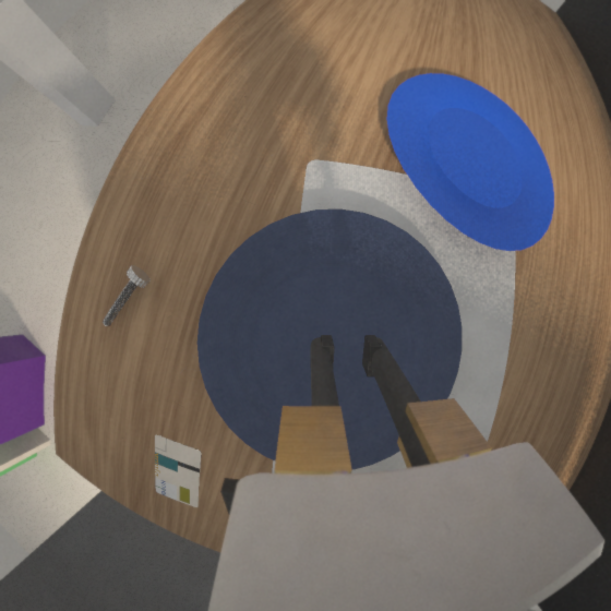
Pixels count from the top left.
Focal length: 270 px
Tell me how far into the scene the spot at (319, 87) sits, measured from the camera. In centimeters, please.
22.8 centimetres
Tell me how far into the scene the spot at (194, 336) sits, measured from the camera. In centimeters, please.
22.8 centimetres
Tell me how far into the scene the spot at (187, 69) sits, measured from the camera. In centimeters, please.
22.9 centimetres
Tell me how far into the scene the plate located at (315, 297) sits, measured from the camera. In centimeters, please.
22.4 centimetres
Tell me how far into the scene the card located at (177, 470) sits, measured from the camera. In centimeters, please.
22.8 centimetres
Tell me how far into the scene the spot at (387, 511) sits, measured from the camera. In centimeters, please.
4.1 centimetres
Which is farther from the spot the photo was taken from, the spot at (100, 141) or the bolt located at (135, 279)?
The spot at (100, 141)
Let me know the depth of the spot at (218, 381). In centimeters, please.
21.3 centimetres
